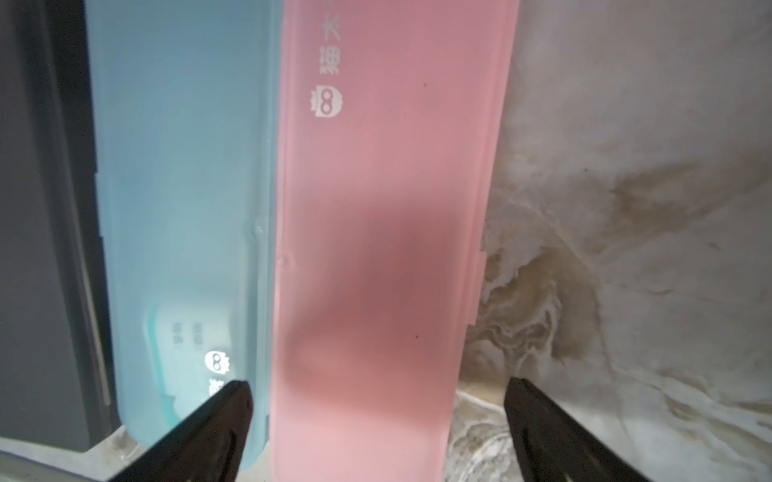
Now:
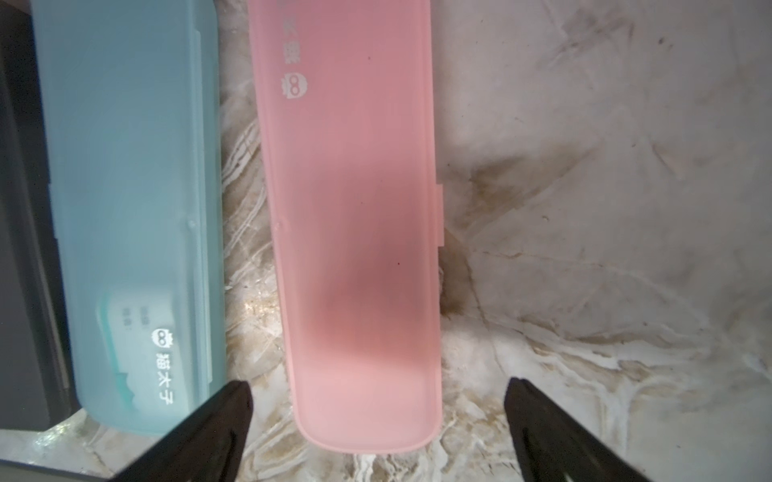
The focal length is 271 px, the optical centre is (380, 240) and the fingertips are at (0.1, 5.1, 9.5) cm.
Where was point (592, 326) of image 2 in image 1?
[761, 390]
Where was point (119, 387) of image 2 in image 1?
[165, 411]
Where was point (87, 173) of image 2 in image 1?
[138, 163]
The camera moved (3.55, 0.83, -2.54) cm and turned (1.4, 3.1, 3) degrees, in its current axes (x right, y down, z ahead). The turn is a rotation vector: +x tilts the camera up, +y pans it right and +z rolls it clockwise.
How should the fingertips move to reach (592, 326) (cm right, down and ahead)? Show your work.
In image 1: (761, 390)
Lens distortion: small
With the camera's turn undone = (761, 390) rotated by (-1.4, -3.1, -3) degrees = (731, 369)
Shift in x = 731 − 592 = 139 px
Pixels from centre = 731 − 380 = 351 px
Depth = (focal length × move right − pixels from centre × move ahead) / shift = (271 × 3.55 − 351 × (-2.54)) / 139 = (962.05 − (-891.54)) / 139 = 1853.59 / 139 = 13.3 cm
Right of the camera ≈ 10.4 cm
Down from the camera ≈ 4.0 cm
Offset = (right, down, depth) − fingertips = (10.4, 4.0, 13.3) − (0.1, 5.1, 9.5) = (10.3, -1.1, 3.8) cm
Between the fingers? no
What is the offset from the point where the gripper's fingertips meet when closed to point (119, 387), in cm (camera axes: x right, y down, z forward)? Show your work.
In image 1: (165, 411)
Lens distortion: small
With the camera's turn undone = (165, 411) rotated by (-1.4, -3.1, -3) degrees = (146, 441)
Shift in y = 441 − 387 = 54 px
Pixels from centre = 441 − 240 = 201 px
Depth = (focal length × move down − pixels from centre × move ahead) / shift = (271 × 0.83 − 201 × (-2.54)) / 54 = (224.93 − (-510.54)) / 54 = 735.47 / 54 = 13.6 cm
Right of the camera ≈ -13.2 cm
Down from the camera ≈ 6.9 cm
Offset = (right, down, depth) − fingertips = (-13.2, 6.9, 13.6) − (0.1, 5.1, 9.5) = (-13.3, 1.8, 4.1) cm
Between the fingers? no
